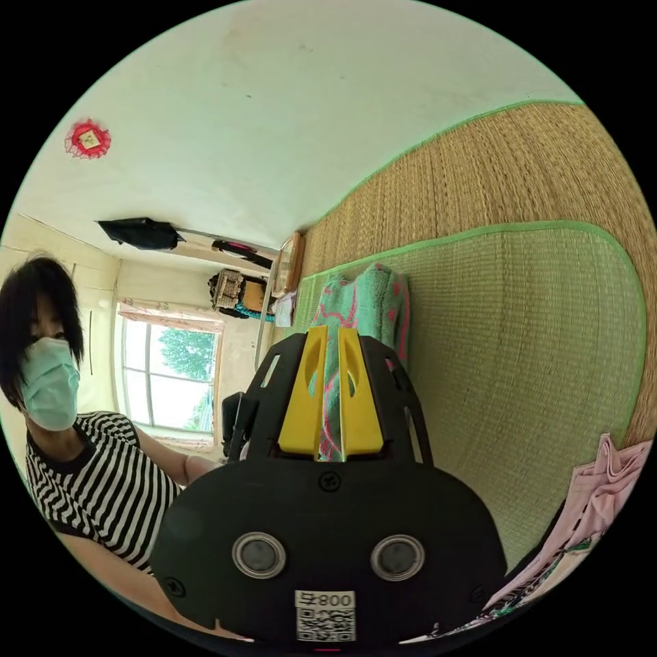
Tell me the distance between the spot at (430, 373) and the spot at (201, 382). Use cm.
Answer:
446.7
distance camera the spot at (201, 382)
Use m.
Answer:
3.494
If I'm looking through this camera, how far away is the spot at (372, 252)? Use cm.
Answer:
49.2
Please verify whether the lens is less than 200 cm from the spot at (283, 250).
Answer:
yes
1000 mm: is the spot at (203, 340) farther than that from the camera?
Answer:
yes
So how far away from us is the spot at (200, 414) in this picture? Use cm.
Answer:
352.6
